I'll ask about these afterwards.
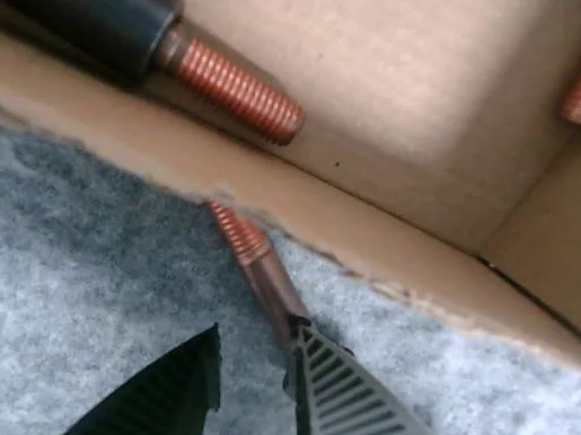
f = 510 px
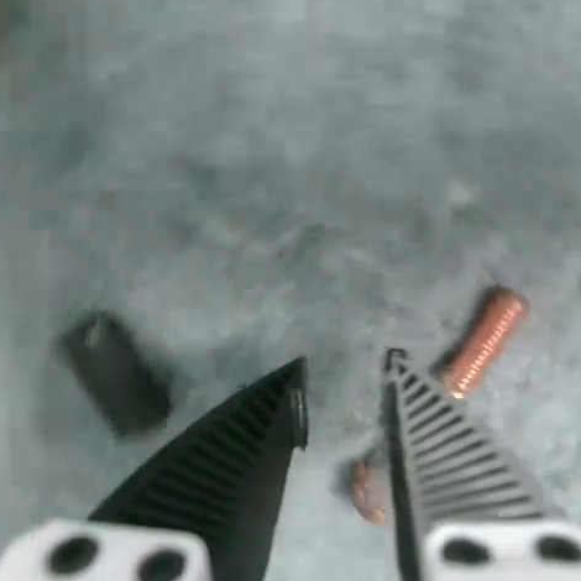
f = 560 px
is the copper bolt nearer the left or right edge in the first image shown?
Left
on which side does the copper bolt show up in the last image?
Right
